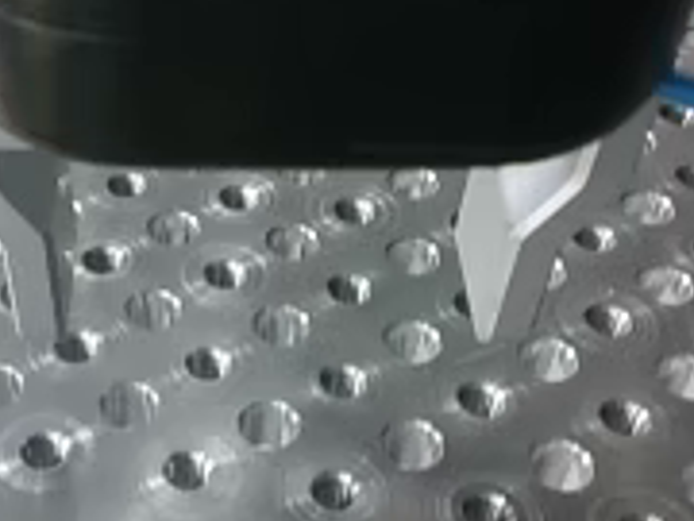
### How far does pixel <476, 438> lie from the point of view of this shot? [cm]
16.8

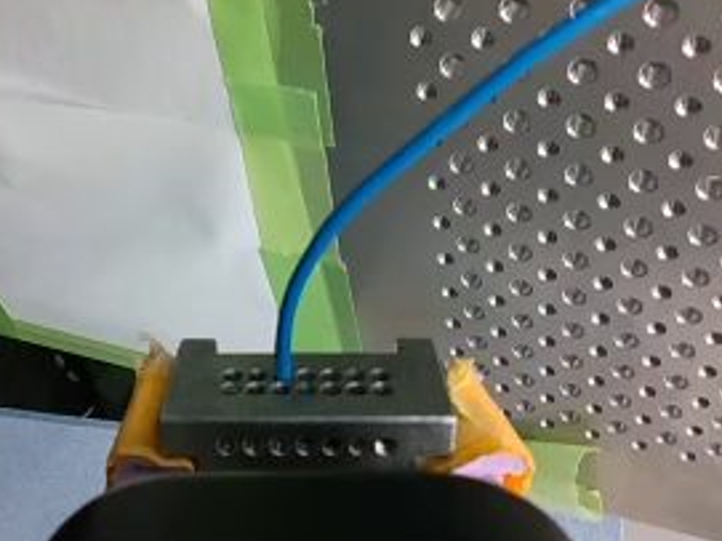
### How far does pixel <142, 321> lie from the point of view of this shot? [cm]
47.6

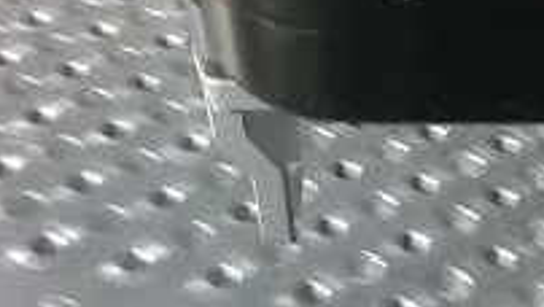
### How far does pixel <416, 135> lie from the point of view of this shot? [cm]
21.6

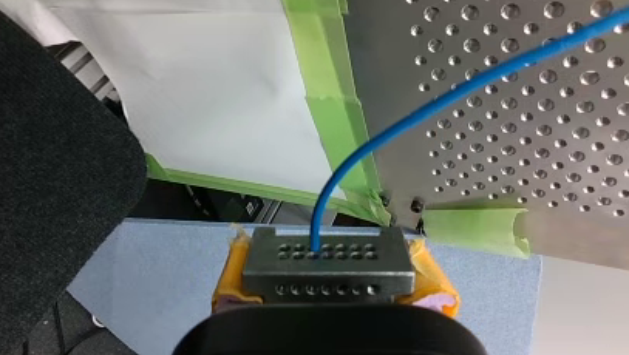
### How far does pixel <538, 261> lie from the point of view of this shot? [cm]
40.9

